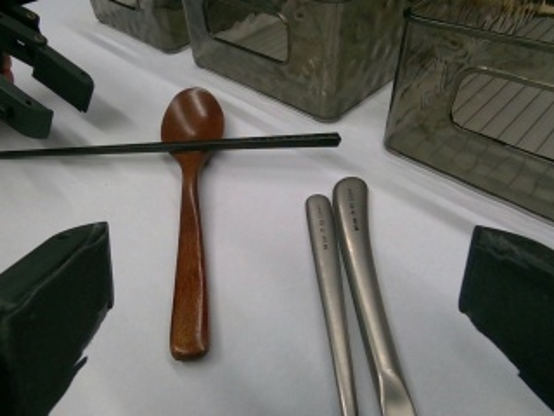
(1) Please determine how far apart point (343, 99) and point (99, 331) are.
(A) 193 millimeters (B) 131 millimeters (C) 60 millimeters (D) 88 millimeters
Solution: (A)
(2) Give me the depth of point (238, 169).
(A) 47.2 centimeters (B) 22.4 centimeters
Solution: (B)
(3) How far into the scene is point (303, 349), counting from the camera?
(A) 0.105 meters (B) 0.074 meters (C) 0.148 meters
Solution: (C)
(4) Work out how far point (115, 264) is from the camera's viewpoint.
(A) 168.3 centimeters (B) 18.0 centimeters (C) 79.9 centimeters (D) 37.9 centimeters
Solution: (B)
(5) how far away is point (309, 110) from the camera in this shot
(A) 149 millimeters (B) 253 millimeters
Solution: (B)
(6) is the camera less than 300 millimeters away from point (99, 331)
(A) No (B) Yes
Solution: (B)
